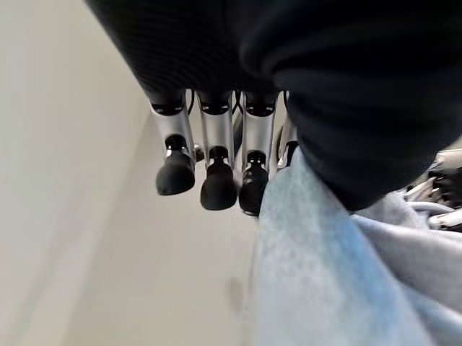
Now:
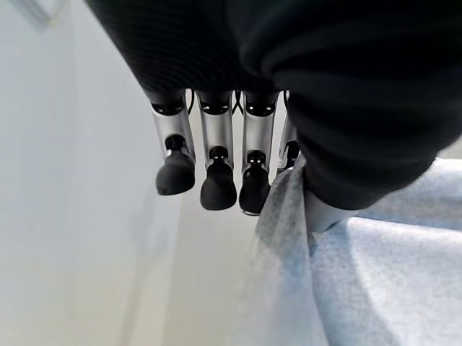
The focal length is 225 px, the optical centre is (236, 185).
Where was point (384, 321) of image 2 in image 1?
out of view
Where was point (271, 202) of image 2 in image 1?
moved
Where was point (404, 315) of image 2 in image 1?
out of view
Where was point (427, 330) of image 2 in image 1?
out of view
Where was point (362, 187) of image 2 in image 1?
on the gripper
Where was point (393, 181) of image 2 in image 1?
on the gripper
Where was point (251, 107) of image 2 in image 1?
on the gripper
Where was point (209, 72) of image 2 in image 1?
on the gripper
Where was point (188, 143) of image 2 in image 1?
on the gripper
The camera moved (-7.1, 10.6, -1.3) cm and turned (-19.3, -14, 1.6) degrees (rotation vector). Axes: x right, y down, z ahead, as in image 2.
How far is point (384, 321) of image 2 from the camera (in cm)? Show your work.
Same point in image 1: out of view, so can't triangulate
Estimated depth ≈ 10.8 cm
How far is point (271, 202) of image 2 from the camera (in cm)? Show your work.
Same point in image 1: it moved, so can't triangulate
Estimated depth ≈ 10.4 cm
